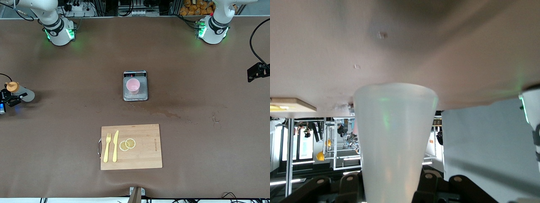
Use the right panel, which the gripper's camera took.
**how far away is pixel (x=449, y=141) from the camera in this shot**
Somewhere near 213.7 cm.

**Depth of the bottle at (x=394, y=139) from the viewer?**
Looks like 11.1 cm.

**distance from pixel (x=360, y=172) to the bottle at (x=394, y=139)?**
About 4.3 cm, straight-line.

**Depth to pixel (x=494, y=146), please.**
Pixel (x=494, y=146) sits about 148.0 cm away.

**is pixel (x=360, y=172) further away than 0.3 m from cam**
no

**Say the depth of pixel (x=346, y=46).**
It's about 17.4 cm away.

